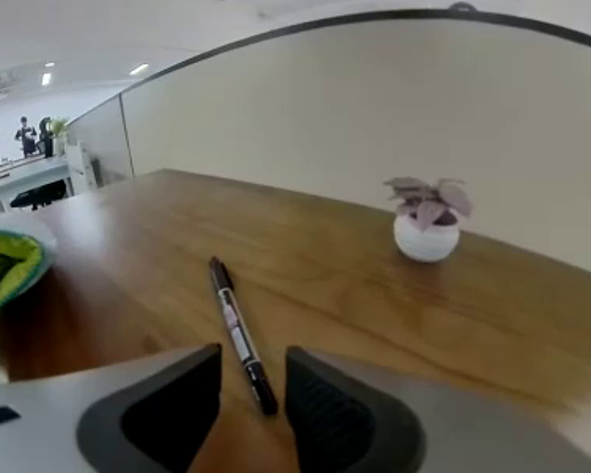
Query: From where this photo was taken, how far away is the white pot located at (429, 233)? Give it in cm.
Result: ~20.1 centimetres.
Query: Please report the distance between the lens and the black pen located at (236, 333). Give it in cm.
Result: ~13.9 centimetres.
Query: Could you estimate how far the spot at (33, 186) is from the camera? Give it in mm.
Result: ~717 millimetres.
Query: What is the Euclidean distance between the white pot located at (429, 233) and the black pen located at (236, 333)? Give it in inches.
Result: ~7.0 inches.
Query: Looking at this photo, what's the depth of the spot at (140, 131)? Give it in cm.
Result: ~60.8 centimetres.
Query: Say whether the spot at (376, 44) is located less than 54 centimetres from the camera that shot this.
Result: Yes.
